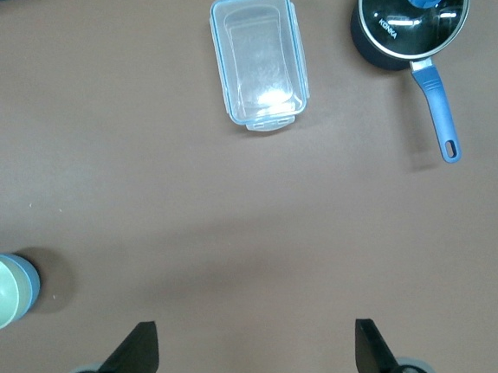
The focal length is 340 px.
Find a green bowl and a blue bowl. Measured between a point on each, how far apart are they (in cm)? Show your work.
Green bowl: pixel (7, 296), depth ≈ 58.2 cm
Blue bowl: pixel (32, 283), depth ≈ 61.9 cm
Difference in the image plane ≈ 2.1 cm
Depth difference = 61.9 - 58.2 = 3.7 cm
Total distance = sqrt(difference in the image plane^2 + depth difference^2) = sqrt(2.1^2 + 3.7^2) = 4.3 cm
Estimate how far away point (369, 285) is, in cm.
65.3
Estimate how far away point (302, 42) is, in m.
0.605
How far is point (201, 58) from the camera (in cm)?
60.9
